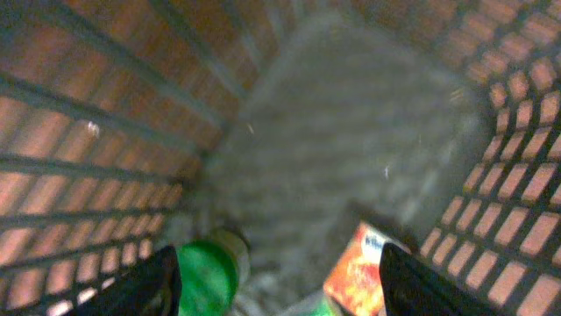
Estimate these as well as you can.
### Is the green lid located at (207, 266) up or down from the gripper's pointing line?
The gripper should go down.

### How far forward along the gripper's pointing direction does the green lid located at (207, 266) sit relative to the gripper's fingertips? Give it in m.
Around 0.094 meters to go.

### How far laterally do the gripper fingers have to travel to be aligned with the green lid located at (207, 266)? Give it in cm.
About 5.8 centimeters left, I think.

